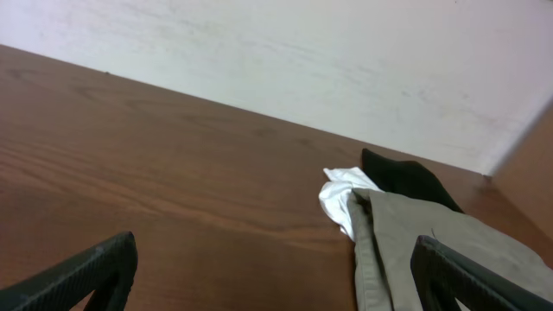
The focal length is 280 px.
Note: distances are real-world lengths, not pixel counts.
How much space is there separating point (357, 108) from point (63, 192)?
529 mm

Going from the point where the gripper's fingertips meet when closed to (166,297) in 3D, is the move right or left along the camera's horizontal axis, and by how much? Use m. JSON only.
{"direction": "left", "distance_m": 0.092}

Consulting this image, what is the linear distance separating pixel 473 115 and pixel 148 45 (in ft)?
2.294

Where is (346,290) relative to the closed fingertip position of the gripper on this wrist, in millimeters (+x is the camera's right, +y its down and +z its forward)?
(77, 109, 199)

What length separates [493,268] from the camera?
0.937ft

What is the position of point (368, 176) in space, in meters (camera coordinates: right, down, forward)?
(0.169, 0.040, 0.499)

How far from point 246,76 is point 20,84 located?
386 millimetres

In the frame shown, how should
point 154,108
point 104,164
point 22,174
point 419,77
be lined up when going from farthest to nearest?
point 419,77
point 154,108
point 104,164
point 22,174

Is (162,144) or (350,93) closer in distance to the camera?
(162,144)

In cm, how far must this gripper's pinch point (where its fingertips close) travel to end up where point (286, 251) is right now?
23.4

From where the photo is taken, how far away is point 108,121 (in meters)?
0.438

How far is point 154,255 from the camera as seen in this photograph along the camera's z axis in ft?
0.881

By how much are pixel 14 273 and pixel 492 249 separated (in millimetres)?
462

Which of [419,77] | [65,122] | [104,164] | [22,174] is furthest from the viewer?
[419,77]

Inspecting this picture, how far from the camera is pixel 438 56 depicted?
54.6cm

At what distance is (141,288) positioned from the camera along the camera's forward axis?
0.239m

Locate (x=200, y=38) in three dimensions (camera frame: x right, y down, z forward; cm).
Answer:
(-14.3, -22.7, 54.8)

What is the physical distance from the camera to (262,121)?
590mm

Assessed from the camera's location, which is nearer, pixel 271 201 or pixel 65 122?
pixel 271 201

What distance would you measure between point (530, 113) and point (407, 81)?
28.2cm

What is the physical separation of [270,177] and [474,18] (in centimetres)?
47.9

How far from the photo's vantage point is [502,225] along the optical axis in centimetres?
49.5

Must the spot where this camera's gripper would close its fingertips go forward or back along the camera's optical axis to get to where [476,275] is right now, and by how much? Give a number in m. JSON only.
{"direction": "back", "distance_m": 0.025}

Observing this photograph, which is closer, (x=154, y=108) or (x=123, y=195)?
(x=123, y=195)

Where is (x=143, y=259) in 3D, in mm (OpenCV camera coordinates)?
(-123, 99, 262)

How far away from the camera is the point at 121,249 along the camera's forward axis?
84 mm

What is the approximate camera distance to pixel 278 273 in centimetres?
28.9
